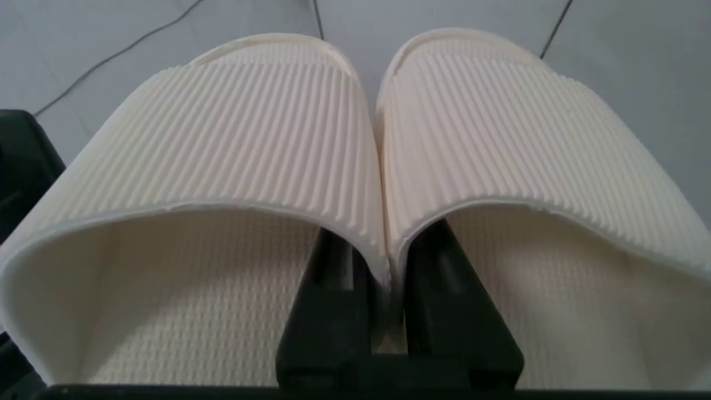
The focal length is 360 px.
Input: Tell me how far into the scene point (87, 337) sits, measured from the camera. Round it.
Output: ~12 cm
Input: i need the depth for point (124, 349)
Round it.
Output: ~12 cm
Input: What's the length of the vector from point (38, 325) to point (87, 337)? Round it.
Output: ~2 cm
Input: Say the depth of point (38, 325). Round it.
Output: ~10 cm
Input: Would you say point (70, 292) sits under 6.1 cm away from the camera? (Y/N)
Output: N
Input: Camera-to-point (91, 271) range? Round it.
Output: ~12 cm
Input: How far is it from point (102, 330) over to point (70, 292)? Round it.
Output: ~2 cm
